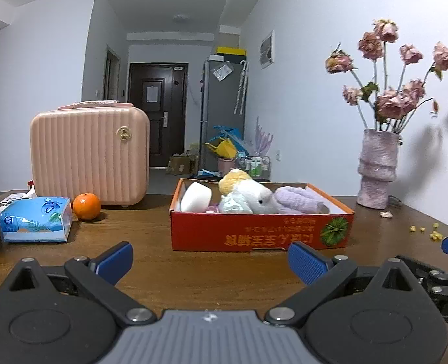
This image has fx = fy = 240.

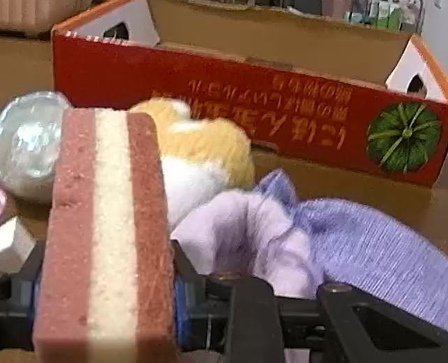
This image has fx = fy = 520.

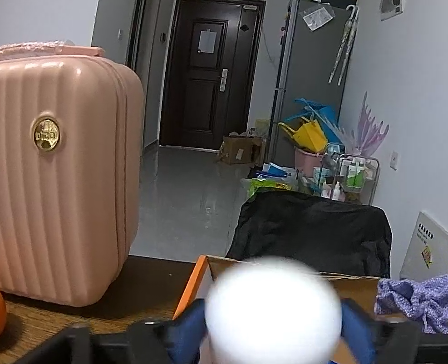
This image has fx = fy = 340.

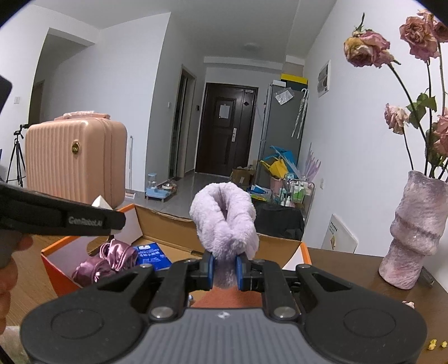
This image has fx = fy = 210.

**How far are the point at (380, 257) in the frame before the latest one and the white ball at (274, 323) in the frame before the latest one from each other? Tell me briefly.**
Around 1.02 meters.

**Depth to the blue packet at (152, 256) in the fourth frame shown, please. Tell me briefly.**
Roughly 0.31 meters.

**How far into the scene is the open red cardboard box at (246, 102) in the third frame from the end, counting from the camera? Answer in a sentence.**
The depth is 0.39 meters.

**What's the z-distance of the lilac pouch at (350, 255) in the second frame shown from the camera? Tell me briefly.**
0.24 meters or so.

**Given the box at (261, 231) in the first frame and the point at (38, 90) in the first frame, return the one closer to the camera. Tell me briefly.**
Closer: the box at (261, 231) in the first frame

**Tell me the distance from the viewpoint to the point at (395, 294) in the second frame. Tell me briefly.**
Approximately 0.23 meters.

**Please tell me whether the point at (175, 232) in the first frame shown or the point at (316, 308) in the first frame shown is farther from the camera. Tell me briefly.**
The point at (175, 232) in the first frame shown.

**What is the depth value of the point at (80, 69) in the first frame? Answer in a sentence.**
It's roughly 2.22 meters from the lens.

